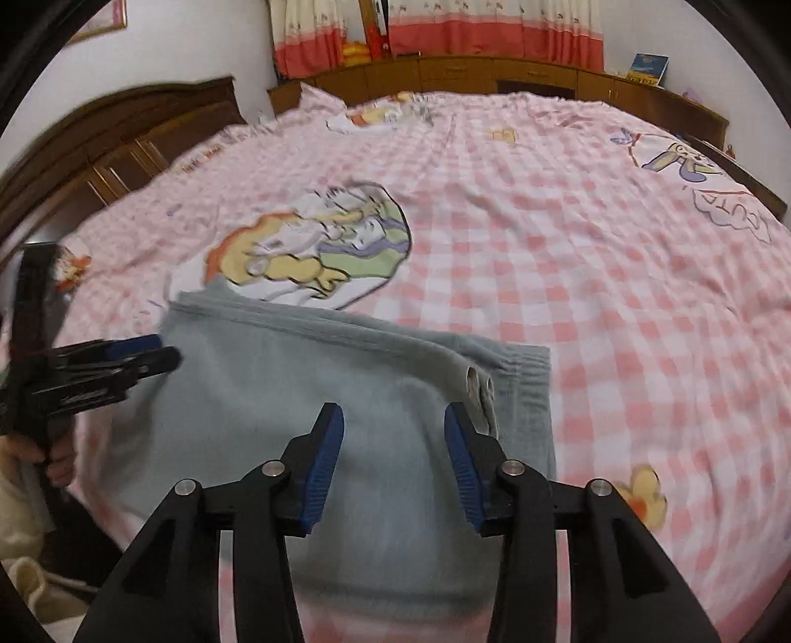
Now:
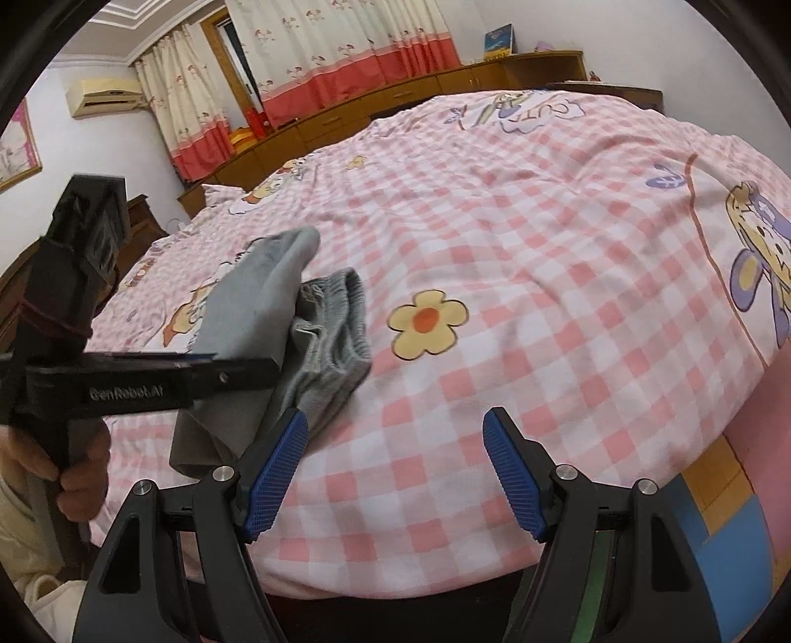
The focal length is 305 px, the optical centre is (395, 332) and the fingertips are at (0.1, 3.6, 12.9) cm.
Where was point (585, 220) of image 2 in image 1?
[762, 414]
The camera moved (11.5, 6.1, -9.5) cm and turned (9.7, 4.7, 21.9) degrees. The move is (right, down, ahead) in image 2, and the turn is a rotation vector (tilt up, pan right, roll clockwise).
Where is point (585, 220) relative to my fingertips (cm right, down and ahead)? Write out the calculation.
Match in image 1: (762, 414)
Lens distortion: too large to triangulate
Depth: about 19.7 cm
Right of the camera: about 15.1 cm
Down from the camera: about -8.9 cm
From the fingertips = (right, down, depth) - fingertips = (15.1, -8.9, 19.7) - (0.1, 3.6, 12.9) = (15.0, -12.5, 6.8) cm
Between the fingers? no
